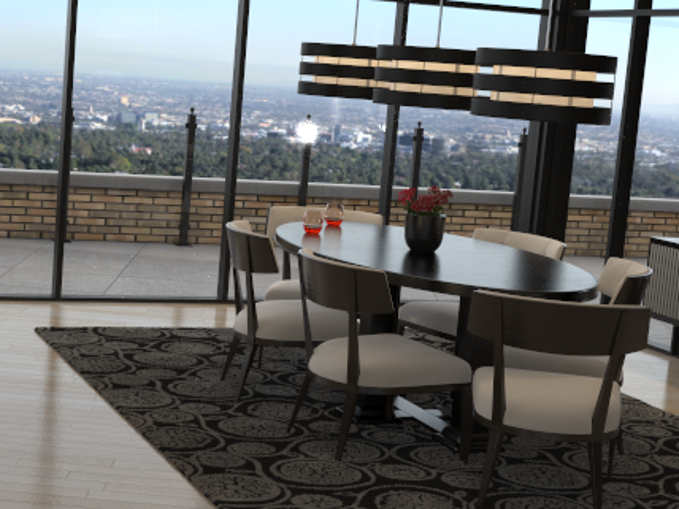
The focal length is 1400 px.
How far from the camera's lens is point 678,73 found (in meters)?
8.66

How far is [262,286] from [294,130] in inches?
40.8

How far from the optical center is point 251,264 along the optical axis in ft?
20.7

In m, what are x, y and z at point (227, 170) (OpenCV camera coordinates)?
(-0.72, -0.54, 8.97)

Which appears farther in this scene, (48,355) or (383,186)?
(383,186)

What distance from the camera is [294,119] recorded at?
9.09 m

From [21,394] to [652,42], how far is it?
4.70 meters

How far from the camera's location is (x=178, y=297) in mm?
8967

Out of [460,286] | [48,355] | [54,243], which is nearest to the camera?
[460,286]

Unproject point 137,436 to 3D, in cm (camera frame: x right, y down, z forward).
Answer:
(-83, 75, 571)

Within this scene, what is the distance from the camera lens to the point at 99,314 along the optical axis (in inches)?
326

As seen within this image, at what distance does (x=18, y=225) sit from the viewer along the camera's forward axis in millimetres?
8482

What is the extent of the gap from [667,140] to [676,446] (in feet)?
9.49

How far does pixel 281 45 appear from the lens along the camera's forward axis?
29.5 ft

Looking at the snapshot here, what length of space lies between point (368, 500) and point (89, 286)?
4.04 metres

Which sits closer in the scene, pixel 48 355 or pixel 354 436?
pixel 354 436

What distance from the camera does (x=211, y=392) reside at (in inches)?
257

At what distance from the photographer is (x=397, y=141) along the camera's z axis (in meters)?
9.41

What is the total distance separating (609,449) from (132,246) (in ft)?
13.2

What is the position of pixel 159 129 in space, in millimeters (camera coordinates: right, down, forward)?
(-1132, -788, 8744)

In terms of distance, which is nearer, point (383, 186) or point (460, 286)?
point (460, 286)

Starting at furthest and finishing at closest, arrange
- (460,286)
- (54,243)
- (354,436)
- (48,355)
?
(54,243) > (48,355) > (354,436) > (460,286)

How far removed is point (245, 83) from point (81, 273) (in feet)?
5.24
